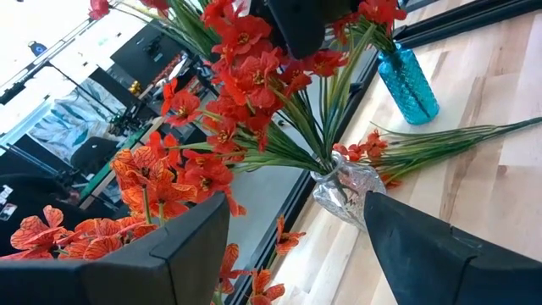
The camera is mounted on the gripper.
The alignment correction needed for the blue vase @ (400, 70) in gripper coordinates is 17.5 cm right and 3.5 cm up.
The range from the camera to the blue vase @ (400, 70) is 40.1 cm.
